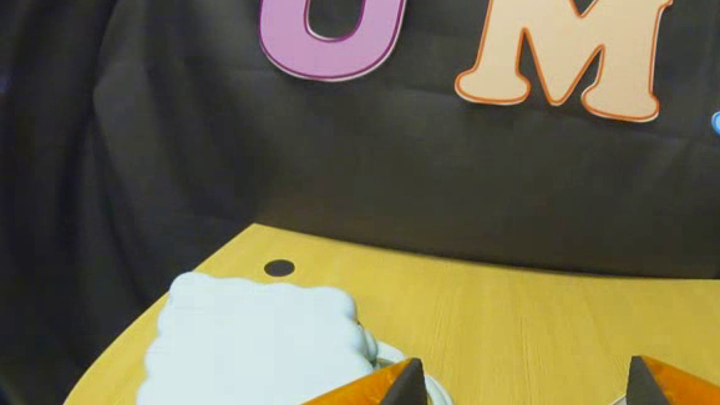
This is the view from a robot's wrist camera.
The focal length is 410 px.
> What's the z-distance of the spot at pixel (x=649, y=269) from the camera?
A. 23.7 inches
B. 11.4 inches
A. 23.7 inches
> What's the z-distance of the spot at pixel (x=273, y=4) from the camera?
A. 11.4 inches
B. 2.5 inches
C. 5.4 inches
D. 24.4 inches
D. 24.4 inches
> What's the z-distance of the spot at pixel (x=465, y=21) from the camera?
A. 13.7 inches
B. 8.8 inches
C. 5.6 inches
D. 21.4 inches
D. 21.4 inches
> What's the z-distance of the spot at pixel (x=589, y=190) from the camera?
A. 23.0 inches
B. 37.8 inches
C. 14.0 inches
A. 23.0 inches
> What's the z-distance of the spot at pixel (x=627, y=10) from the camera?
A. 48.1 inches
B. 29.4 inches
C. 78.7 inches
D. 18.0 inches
D. 18.0 inches
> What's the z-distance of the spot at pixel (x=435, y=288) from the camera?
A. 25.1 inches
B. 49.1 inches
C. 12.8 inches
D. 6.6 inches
A. 25.1 inches
